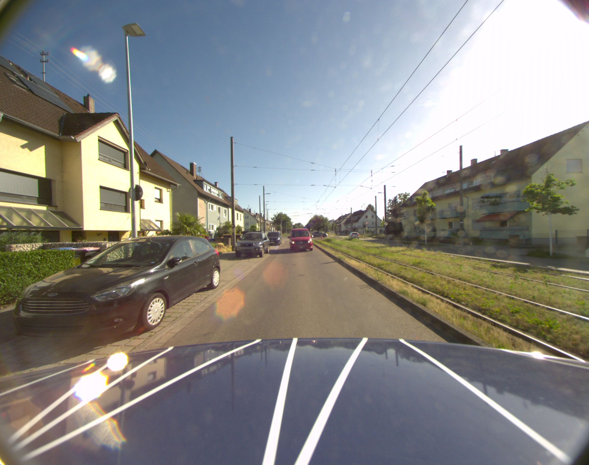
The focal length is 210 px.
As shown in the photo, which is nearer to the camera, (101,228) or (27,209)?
(27,209)

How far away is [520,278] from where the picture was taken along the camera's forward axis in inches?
274

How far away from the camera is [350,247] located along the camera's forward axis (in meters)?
20.0

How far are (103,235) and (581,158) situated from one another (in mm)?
41049

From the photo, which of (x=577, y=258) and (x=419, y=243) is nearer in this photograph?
(x=577, y=258)

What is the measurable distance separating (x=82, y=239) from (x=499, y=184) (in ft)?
122

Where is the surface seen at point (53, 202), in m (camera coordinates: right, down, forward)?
(-11.89, -1.60, 10.18)

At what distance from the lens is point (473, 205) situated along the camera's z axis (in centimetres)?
2686

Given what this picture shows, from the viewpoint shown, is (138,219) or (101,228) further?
(138,219)

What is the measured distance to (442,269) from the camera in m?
8.59

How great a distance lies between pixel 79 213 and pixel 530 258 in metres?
24.8

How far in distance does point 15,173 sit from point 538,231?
37428 millimetres

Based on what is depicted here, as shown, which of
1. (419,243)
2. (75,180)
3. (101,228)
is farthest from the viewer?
(419,243)

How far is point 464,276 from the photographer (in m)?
7.35

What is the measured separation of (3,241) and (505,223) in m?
34.6

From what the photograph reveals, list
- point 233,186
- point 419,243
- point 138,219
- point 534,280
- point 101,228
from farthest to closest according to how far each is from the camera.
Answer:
1. point 419,243
2. point 233,186
3. point 138,219
4. point 101,228
5. point 534,280

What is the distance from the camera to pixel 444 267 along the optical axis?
9.00 metres

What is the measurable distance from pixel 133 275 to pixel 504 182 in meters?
32.8

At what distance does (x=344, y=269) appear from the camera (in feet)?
30.2

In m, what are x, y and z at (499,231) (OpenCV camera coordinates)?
(21.79, -0.30, 22.08)

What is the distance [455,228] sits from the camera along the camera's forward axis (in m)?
29.9

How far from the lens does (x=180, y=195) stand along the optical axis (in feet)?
82.6

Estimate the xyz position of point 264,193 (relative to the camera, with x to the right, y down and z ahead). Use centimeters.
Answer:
(-558, -737, 3712)
